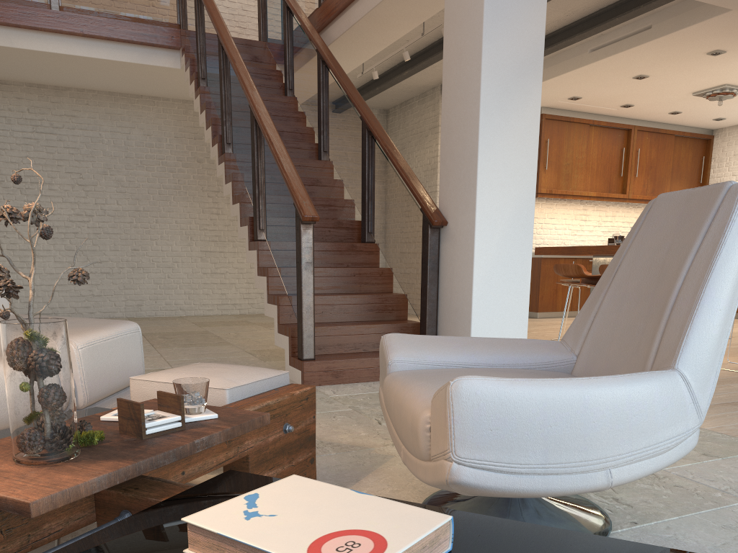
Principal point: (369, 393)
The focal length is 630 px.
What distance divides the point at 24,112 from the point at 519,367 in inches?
313

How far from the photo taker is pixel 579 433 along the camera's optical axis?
4.64 feet

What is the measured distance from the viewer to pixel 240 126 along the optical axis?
5.04 m

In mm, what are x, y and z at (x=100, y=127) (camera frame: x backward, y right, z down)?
(-8007, -3421, -3389)

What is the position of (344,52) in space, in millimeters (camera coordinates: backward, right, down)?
(-6420, -254, -3484)

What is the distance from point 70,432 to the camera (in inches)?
48.9

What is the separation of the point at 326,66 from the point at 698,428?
204 inches

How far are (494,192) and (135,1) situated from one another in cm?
521

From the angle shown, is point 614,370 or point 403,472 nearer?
point 614,370

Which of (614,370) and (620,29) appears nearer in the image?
(614,370)

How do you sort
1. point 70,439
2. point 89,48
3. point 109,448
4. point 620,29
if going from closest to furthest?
point 70,439
point 109,448
point 620,29
point 89,48

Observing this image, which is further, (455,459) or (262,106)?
(262,106)

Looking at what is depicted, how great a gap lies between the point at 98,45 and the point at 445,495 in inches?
269

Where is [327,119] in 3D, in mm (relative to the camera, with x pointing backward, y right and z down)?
(-5698, -376, -2484)

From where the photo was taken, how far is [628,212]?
32.5ft

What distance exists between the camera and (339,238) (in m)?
5.17

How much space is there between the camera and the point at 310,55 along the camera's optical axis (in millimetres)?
5959

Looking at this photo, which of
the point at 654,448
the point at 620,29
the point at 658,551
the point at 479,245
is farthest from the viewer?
the point at 620,29

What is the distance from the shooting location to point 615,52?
6263 mm

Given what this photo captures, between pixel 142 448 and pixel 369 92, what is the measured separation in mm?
7850

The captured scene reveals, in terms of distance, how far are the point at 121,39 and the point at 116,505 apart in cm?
694

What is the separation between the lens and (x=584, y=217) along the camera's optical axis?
956 centimetres

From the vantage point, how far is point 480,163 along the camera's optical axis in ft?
12.4
